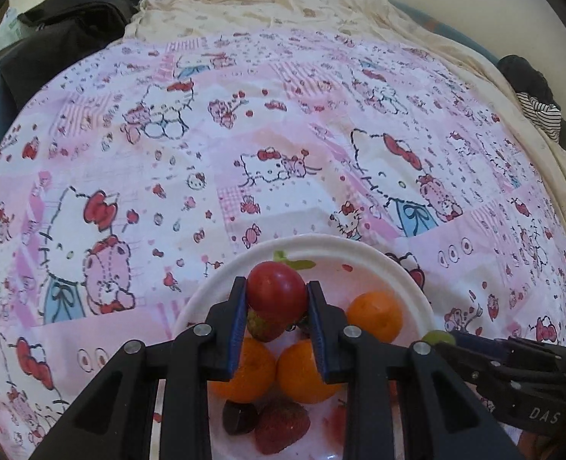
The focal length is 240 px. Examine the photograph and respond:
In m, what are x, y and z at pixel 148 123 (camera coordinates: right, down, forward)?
(-0.154, -0.123, 0.218)

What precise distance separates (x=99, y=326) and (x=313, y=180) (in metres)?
0.214

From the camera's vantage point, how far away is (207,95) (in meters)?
0.255

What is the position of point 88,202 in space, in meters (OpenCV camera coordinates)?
(-0.179, -0.025, 0.161)

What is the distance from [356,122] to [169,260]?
25.2 cm

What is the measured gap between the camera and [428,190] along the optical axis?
0.218 m

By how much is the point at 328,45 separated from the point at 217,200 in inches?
18.85

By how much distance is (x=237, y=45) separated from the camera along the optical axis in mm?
371

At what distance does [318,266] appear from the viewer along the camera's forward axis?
0.175 meters

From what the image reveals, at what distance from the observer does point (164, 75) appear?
278mm

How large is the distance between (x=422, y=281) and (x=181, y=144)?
25.9 cm

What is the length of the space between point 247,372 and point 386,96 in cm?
39.6

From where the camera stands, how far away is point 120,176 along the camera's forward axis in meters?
0.179

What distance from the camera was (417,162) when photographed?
0.775 feet

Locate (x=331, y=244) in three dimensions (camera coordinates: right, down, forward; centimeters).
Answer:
(3.7, 1.1, 17.3)

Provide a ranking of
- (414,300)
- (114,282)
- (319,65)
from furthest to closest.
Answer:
(319,65)
(414,300)
(114,282)

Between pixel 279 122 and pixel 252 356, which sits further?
pixel 279 122

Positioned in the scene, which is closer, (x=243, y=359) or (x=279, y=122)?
(x=243, y=359)

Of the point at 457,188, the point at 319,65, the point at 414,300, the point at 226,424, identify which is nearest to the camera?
the point at 226,424

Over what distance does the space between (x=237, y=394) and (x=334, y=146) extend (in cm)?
23.6

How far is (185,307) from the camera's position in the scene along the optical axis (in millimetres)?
134

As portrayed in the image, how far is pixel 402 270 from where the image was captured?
168 millimetres

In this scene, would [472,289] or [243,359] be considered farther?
[472,289]
